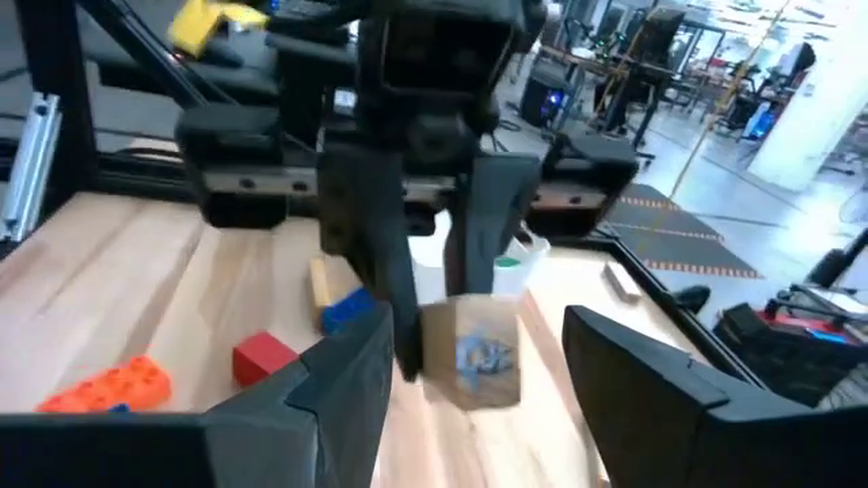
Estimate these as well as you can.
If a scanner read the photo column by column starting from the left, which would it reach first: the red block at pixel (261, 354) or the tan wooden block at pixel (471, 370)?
the red block

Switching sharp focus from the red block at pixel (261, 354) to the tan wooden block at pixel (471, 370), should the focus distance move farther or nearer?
nearer

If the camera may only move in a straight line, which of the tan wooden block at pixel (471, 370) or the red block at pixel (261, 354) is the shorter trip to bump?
the tan wooden block

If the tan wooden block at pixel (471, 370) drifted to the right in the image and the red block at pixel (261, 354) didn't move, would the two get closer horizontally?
no

